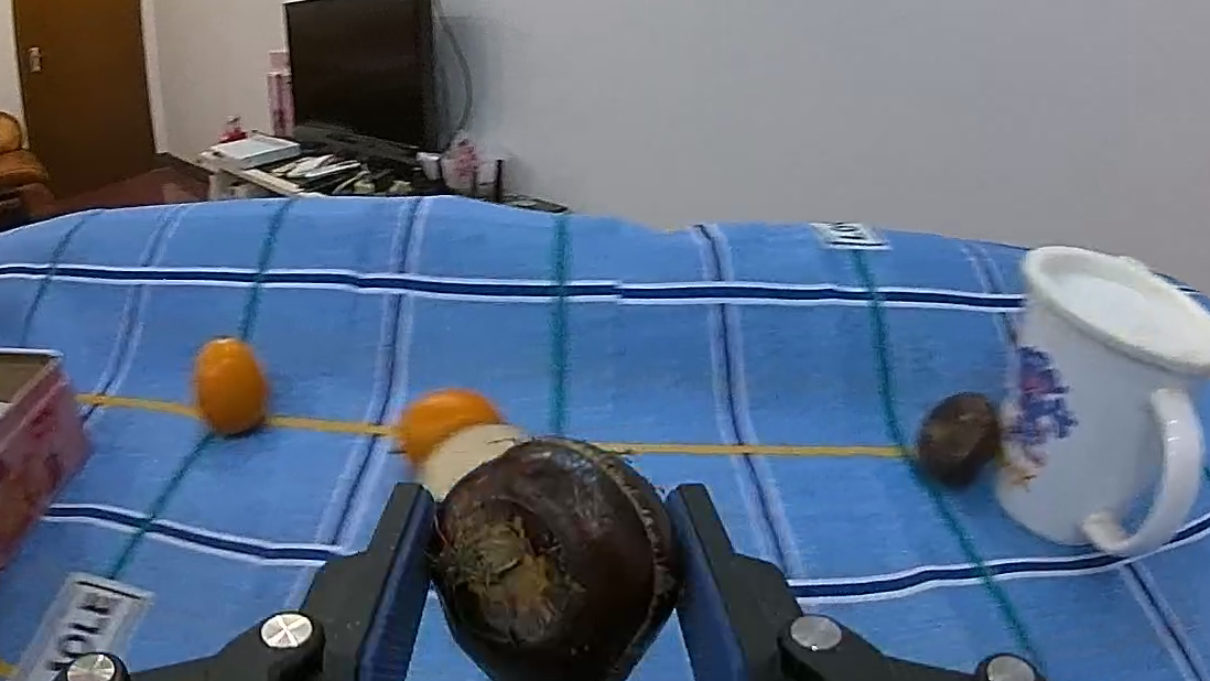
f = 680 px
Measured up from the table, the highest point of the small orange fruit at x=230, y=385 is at 1.4 inches.
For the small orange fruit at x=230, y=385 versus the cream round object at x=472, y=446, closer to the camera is the cream round object.
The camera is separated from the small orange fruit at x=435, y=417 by 9.6 inches.
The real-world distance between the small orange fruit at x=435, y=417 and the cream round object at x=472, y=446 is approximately 1.3 inches.
